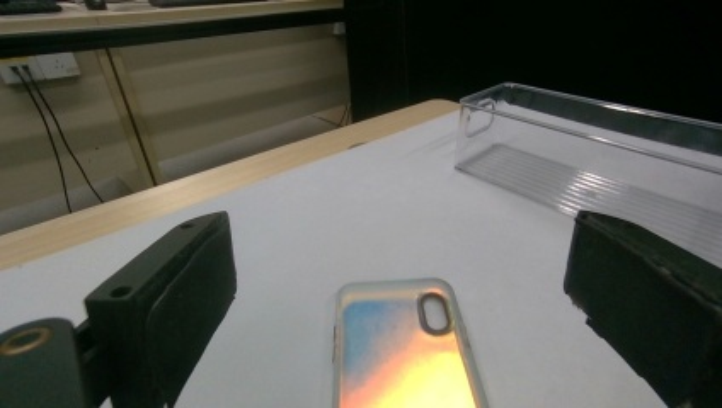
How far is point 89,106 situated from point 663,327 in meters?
1.438

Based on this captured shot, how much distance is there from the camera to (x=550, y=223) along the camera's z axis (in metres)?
0.311

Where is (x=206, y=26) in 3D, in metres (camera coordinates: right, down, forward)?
(-0.400, -0.462, 0.949)

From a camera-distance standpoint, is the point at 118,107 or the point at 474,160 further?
the point at 118,107

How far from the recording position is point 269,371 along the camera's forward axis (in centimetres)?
19.8

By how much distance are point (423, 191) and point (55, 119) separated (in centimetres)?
123.7

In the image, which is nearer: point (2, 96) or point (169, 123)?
point (2, 96)

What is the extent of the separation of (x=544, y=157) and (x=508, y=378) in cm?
20.5

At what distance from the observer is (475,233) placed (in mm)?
299

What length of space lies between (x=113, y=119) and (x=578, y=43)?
136.9 centimetres

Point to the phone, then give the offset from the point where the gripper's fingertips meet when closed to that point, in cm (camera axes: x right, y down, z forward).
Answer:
[407, 349], offset (1.7, 7.5, 9.5)

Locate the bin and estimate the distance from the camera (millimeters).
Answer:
[596, 153], 297 millimeters

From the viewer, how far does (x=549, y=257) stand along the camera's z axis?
0.274m

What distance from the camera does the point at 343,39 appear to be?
174.7 cm

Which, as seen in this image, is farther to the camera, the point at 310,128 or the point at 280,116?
the point at 310,128

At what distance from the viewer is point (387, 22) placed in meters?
1.299

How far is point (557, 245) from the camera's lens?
0.287 metres

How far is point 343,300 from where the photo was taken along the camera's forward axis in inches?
9.41

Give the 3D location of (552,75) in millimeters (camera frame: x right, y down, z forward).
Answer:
(487, -330, 938)
